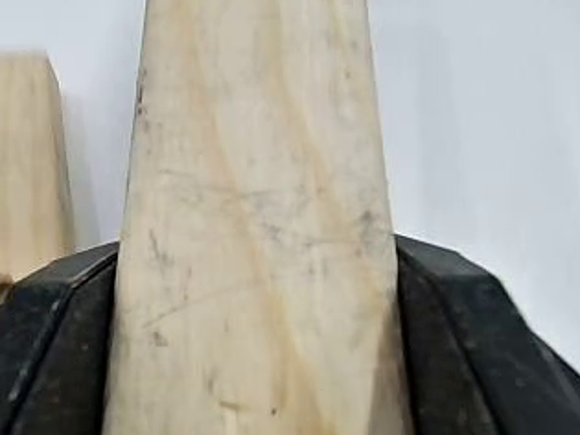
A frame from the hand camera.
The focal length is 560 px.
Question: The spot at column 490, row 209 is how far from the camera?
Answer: 182 mm

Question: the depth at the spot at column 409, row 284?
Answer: 78 mm

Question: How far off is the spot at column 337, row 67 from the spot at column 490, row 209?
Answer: 104 mm

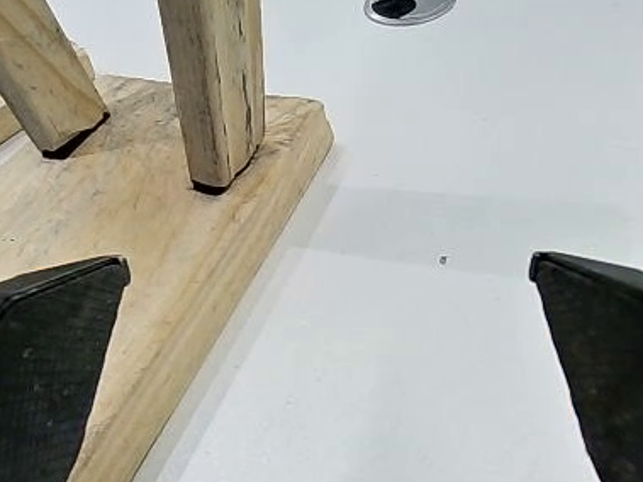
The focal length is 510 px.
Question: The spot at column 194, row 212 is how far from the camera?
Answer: 208 mm

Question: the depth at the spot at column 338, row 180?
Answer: 240 mm

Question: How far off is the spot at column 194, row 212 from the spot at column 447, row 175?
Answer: 111 mm

